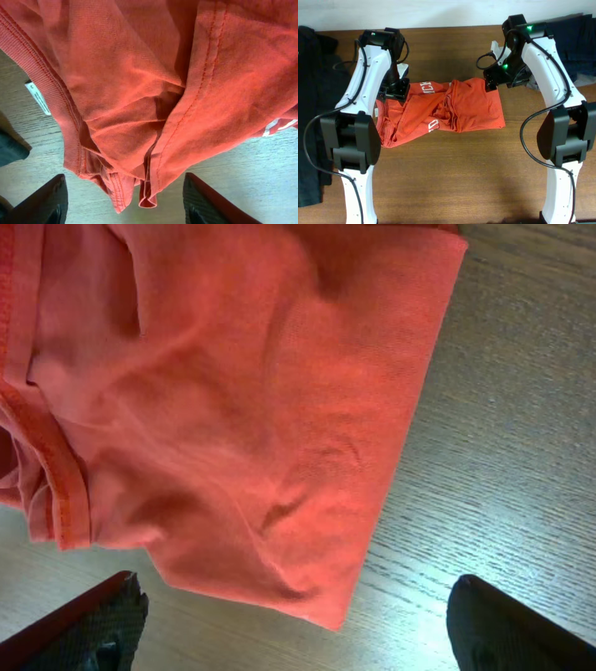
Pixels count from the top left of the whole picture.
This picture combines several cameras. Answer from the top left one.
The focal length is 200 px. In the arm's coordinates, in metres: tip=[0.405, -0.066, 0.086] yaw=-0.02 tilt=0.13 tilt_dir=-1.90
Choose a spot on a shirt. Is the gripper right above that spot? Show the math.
Shirt: pixel (132, 125)
Spot straight below the gripper: (128, 115)
Gap right in the image ≈ 0.003 m
Gap up in the image ≈ -0.008 m
Image right, in the arm's axes = (cos(yaw), sin(yaw)) = (cos(-0.02), sin(-0.02)) = (1.000, -0.020)
Image up, in the arm's axes = (-sin(yaw), cos(yaw)) = (0.020, 1.000)
Move = gap right × image right + gap up × image up = 0.003 × (1.000, -0.020) + (-0.008) × (0.020, 1.000) = (0.003, -0.008) m
New position = tip + move = (0.405, -0.066) + (0.003, -0.008) = (0.408, -0.074) m
Distance to move = √(0.003² + (-0.008)²) = 0.009 m
Lined up (within 0.02 m)? 0.009 < 0.02, so yes
